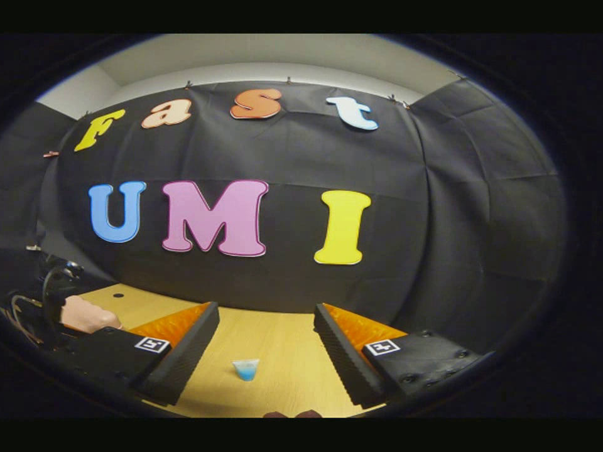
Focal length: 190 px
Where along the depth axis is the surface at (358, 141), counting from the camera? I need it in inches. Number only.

24.4

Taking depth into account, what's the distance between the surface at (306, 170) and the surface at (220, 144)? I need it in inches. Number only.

12.5

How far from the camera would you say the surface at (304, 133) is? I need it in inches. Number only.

23.5

